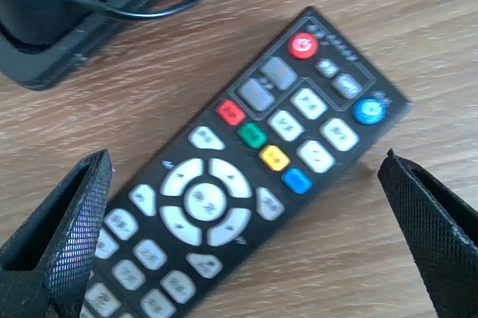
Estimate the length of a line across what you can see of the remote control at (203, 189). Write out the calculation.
Actual span ≈ 5.0 cm
Edge pixels: (163, 147), (258, 246)
Span in pixels = √((258 - 163)² + (246 - 147)²) = 137 px
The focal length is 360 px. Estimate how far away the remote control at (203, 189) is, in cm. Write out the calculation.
Depth = focal length × actual span / span in pixels = 360 × 5.0 / 137 = 13.1 cm
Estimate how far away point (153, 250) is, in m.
0.13
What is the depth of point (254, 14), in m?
0.14
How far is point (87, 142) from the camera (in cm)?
15.1
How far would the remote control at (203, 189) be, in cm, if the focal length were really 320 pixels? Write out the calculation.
Depth = focal length × actual span / span in pixels = 320 × 5.0 / 137 = 11.7 cm
